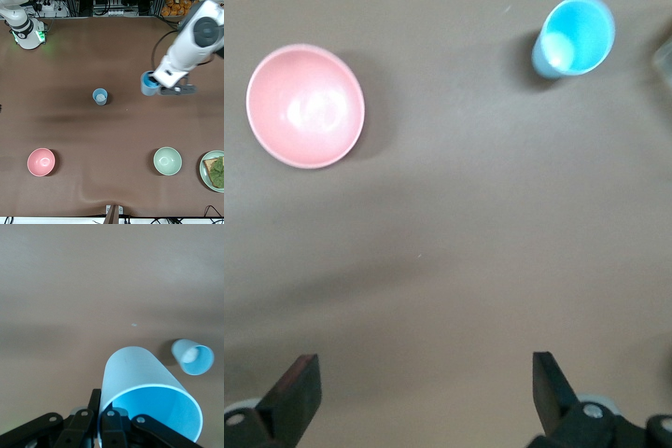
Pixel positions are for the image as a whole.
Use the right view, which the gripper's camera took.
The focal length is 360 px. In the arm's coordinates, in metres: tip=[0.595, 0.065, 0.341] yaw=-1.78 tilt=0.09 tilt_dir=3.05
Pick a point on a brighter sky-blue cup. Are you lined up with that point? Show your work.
Brighter sky-blue cup: at (573, 37)
Going straight down, the gripper lands at: (438, 217)
Error right in the picture ≈ 0.170 m
Error up in the picture ≈ 0.228 m
Picture right, in the arm's axes = (cos(yaw), sin(yaw)) = (cos(-1.78), sin(-1.78)) = (-0.208, -0.978)
Picture up, in the arm's axes = (-sin(yaw), cos(yaw)) = (0.978, -0.208)
Move = error right × picture right + error up × picture up = 0.170 × (-0.208, -0.978) + 0.228 × (0.978, -0.208) = (0.188, -0.214) m
Goal = tip + move = (0.595, 0.065) + (0.188, -0.214) = (0.783, -0.149) m
Distance to move = √(0.188² + (-0.214)²) = 0.285 m
Lined up (within 0.02 m)? 0.285 ≥ 0.02, so no
